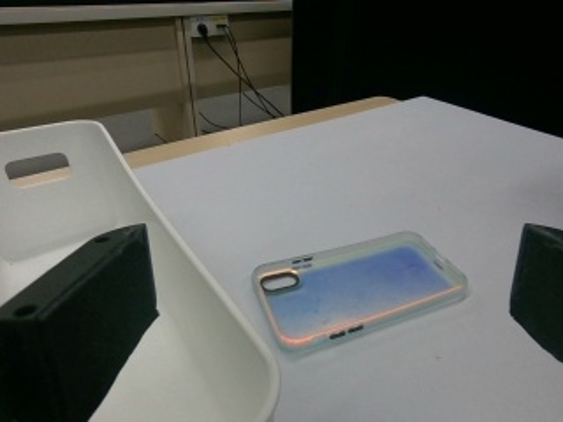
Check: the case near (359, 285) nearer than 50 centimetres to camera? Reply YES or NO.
YES
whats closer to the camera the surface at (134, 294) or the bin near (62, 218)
the surface at (134, 294)
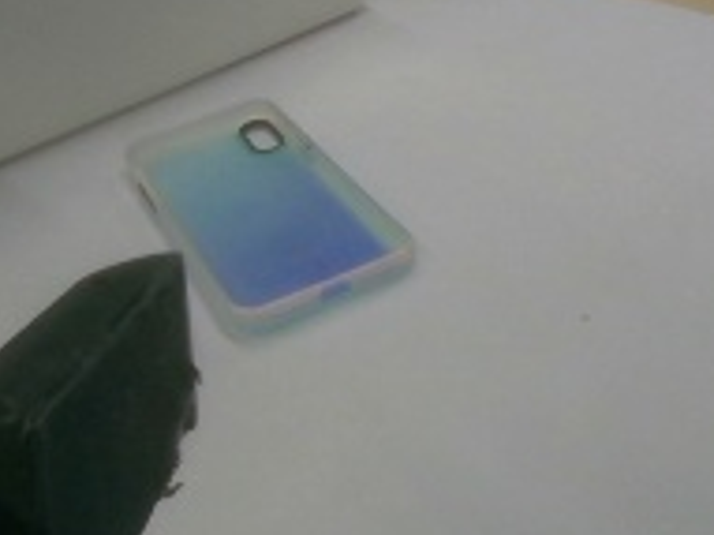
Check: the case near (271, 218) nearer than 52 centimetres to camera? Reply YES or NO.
YES
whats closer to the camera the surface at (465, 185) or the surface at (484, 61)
the surface at (465, 185)
